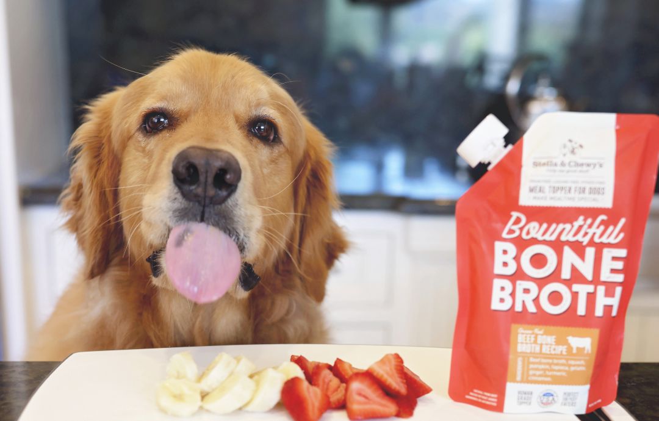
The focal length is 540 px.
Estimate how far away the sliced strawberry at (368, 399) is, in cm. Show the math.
Edge pixels: (345, 406), (398, 406)
True size: about 5.7 cm
Size in pixels = 398 - 345 = 53 px
Distance = focal length * true size / size in pixels = 540 * 5.7 / 53 = 58.1 cm
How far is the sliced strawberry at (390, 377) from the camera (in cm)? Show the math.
Edge pixels: (376, 361), (407, 394)
True size: about 5.1 cm
Size in pixels = sqrt((407 - 376)^2 + (394 - 361)^2) = 45 px
Distance = focal length * true size / size in pixels = 540 * 5.1 / 45 = 61.2 cm
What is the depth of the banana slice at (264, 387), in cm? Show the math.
Edge pixels: (272, 368), (259, 412)
True size: about 5.0 cm
Size in pixels = sqrt((272 - 259)^2 + (412 - 368)^2) = 46 px
Distance = focal length * true size / size in pixels = 540 * 5.0 / 46 = 58.7 cm
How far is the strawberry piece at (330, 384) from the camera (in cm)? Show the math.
Edge pixels: (316, 365), (343, 407)
True size: about 5.6 cm
Size in pixels = sqrt((343 - 316)^2 + (407 - 365)^2) = 50 px
Distance = focal length * true size / size in pixels = 540 * 5.6 / 50 = 60.5 cm
